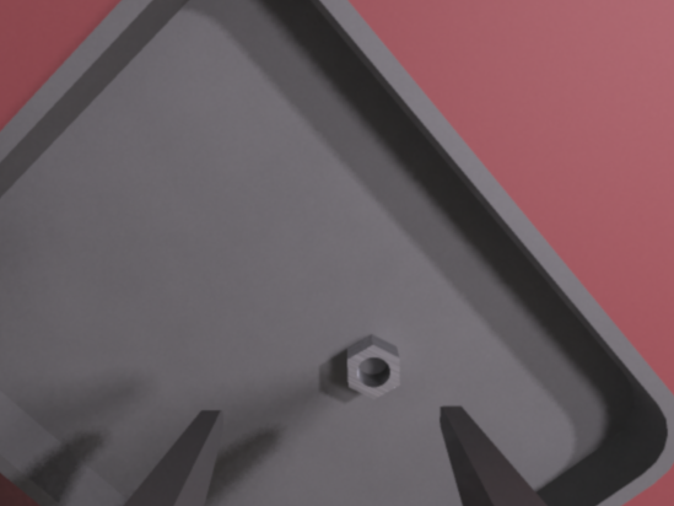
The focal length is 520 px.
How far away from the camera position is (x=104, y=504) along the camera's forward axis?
175 millimetres

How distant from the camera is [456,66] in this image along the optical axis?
14.8 cm

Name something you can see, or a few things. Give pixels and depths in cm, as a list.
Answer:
- tray (255,275): 16.2 cm
- nut (376,380): 16.6 cm

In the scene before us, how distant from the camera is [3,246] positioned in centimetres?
16.0

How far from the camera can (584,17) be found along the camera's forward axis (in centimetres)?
14.5

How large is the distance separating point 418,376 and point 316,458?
46mm

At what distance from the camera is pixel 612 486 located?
0.532ft

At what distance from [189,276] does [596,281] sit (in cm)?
12.9

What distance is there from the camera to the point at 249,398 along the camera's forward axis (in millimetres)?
173

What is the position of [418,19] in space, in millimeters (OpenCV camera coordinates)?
(23, -66, 145)

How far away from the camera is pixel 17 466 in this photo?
0.160m

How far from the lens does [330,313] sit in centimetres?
16.5

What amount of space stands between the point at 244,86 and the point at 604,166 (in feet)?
0.359

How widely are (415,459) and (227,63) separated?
14.1 cm

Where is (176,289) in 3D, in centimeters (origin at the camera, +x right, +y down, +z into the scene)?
(-5.1, 1.1, 16.3)

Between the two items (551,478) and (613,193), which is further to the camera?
(551,478)
